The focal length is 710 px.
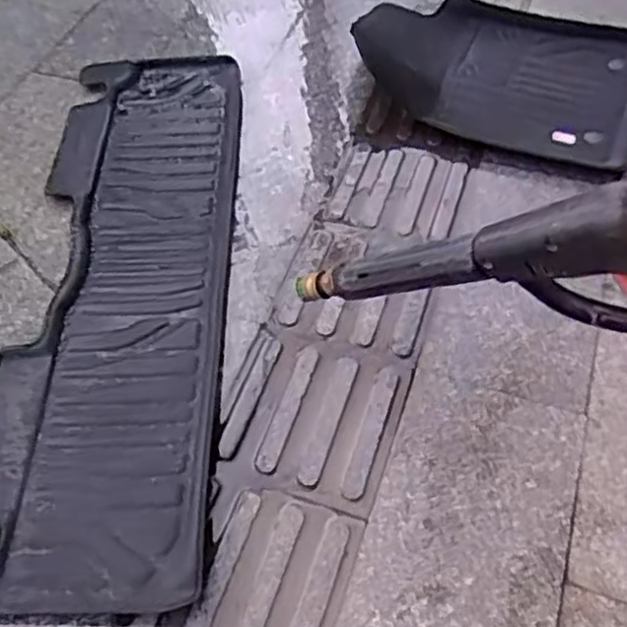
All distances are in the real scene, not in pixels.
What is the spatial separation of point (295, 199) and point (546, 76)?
654 mm

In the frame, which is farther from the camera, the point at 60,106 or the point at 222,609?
the point at 60,106

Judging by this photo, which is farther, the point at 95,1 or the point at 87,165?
the point at 95,1

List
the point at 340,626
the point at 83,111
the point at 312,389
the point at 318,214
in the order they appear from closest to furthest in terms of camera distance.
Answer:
the point at 340,626 < the point at 312,389 < the point at 318,214 < the point at 83,111

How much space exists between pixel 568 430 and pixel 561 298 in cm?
75.4

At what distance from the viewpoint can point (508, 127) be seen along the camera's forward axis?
1.576 metres

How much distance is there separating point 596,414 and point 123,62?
135.0 centimetres

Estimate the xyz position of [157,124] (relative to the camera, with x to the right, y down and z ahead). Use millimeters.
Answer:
(-360, -434, 1634)

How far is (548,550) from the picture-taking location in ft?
3.565

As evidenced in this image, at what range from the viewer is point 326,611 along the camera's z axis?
3.400 feet

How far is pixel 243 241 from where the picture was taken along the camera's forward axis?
4.750ft

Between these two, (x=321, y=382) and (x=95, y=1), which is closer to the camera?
(x=321, y=382)

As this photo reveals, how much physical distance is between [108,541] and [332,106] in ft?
3.476

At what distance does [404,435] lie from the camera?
1.202 m

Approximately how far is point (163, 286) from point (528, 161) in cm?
81.2

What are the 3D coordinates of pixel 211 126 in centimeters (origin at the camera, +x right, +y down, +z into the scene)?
(-23.3, -42.6, 162.5)

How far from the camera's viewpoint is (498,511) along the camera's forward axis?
1125mm

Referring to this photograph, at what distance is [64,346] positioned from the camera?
51.55 inches

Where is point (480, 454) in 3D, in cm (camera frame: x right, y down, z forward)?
(27.6, 23.5, 118.3)

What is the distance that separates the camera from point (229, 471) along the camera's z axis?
3.807 ft

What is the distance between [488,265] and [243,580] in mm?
764

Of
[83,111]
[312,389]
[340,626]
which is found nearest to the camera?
[340,626]

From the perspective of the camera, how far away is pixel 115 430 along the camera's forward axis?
1.199 m
